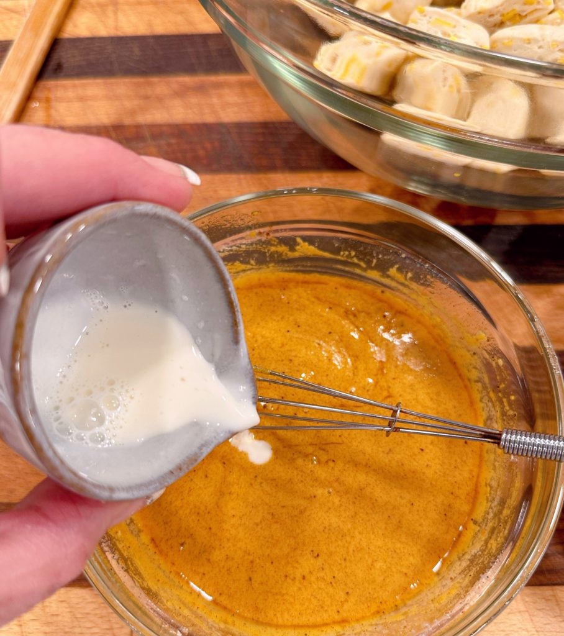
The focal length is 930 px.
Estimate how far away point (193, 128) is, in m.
0.488
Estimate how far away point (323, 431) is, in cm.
42.2
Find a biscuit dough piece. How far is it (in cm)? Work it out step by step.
Pixel: (360, 62)
Opposite edges: (317, 55), (398, 68)
Apparent size = sqrt((398 - 317)^2 + (68 - 55)^2) = 82 px
True size: about 3.3 cm
Depth = focal length * true size / apparent size = 930 * 3.3 / 82 = 37.4 cm
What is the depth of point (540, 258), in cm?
46.3
